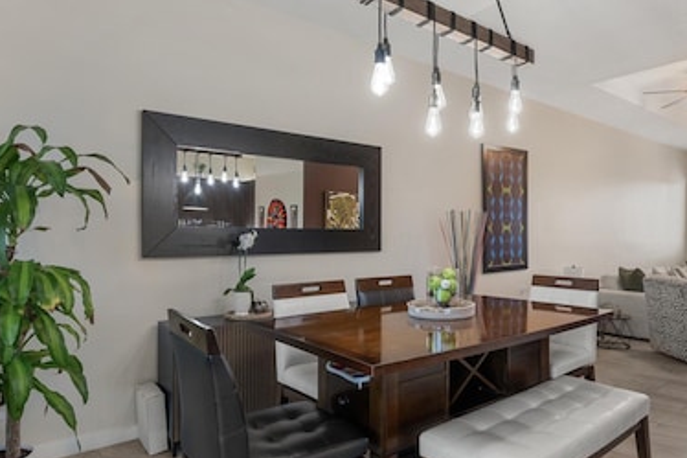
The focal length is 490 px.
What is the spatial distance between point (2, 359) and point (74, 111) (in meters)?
1.50

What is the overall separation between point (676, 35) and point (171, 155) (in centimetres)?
386

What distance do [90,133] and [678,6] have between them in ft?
12.7

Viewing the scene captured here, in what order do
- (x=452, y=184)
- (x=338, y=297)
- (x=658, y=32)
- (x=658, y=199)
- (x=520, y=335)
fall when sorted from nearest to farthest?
(x=520, y=335) → (x=338, y=297) → (x=658, y=32) → (x=452, y=184) → (x=658, y=199)

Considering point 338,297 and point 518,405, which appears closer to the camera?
point 518,405

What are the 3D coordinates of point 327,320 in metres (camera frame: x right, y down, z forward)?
(-0.05, 0.43, 2.32)

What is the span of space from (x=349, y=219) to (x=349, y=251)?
0.84 feet

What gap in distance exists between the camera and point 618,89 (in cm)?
533

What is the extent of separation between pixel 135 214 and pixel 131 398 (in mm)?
1108

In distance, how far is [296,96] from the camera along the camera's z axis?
375cm

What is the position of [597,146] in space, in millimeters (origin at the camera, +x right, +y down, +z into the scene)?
(3549, -1145, 6381)

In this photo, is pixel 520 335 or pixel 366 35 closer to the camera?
pixel 520 335

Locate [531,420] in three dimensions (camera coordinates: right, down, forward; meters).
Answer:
(0.69, 0.69, 1.67)

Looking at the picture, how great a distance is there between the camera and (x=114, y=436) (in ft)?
10.1

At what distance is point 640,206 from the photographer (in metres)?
7.15

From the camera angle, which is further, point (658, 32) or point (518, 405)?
point (658, 32)

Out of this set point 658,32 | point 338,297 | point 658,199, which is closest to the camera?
point 338,297

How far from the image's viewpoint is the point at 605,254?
254 inches

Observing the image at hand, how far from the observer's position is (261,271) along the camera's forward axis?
3.59 m

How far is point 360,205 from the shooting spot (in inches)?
160

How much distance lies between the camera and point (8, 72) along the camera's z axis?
2855mm

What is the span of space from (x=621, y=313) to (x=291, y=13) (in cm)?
479

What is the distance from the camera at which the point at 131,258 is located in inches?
123
